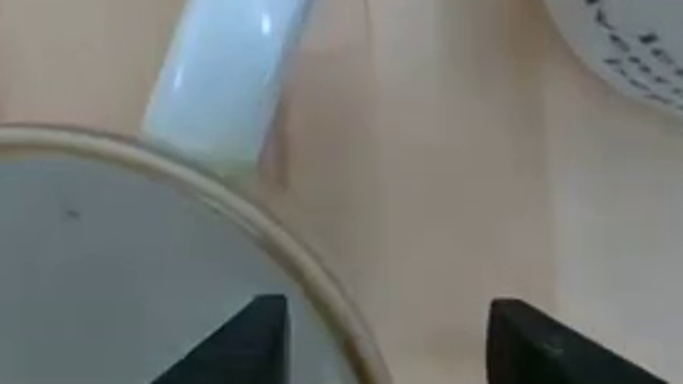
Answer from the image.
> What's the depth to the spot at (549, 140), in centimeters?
around 22 cm
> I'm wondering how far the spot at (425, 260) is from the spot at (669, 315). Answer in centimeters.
around 7 cm
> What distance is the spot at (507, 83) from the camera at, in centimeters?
around 22 cm
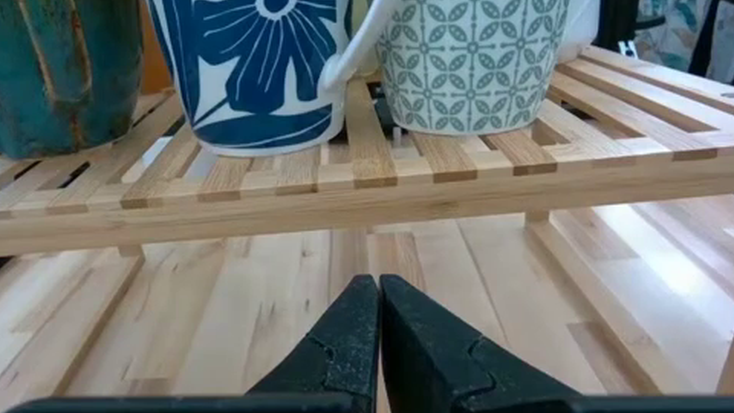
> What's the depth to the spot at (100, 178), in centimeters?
around 19 cm
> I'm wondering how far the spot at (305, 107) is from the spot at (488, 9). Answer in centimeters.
around 7 cm
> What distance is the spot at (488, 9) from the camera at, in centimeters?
around 18 cm
